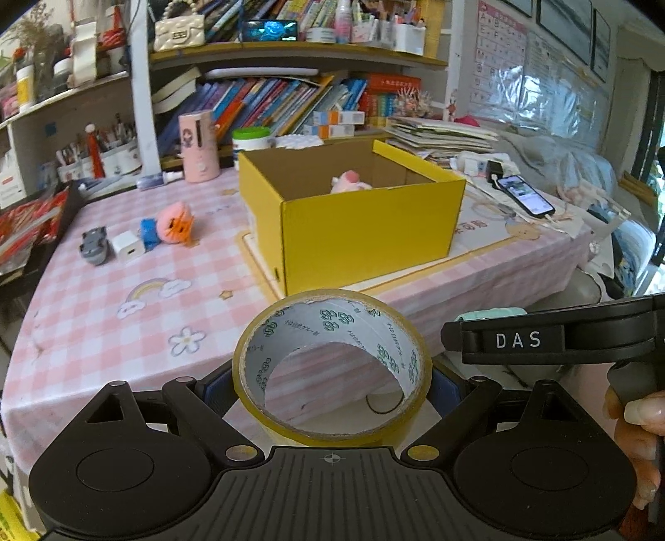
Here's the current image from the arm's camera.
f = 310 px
Given point 498,69 and point 400,343, return the one farther from the camera. Return JSON. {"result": "point 498,69"}
Which object has the greater depth, point 325,441 or point 459,95? Return JSON. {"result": "point 459,95"}
Is the gap between the camera and point 256,411 smaller than 5 centimeters? Return JSON. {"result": false}
